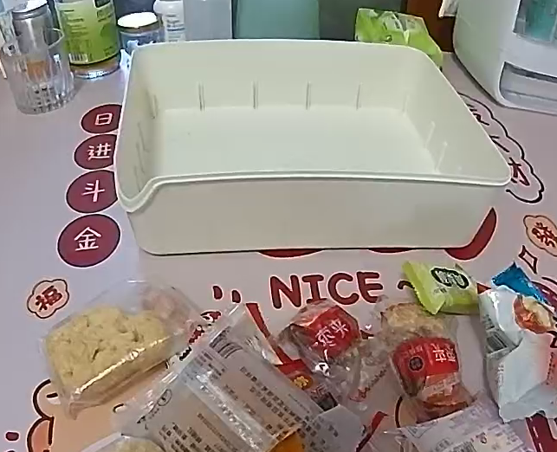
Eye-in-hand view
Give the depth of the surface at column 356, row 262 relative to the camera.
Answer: 43.8 centimeters
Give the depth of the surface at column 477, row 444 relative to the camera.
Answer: 28.4 centimeters
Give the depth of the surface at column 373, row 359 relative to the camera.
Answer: 34.7 centimeters
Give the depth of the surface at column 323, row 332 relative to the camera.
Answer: 34.3 centimeters
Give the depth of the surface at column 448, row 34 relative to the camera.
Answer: 77.9 centimeters
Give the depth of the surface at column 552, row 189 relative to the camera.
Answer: 55.5 centimeters
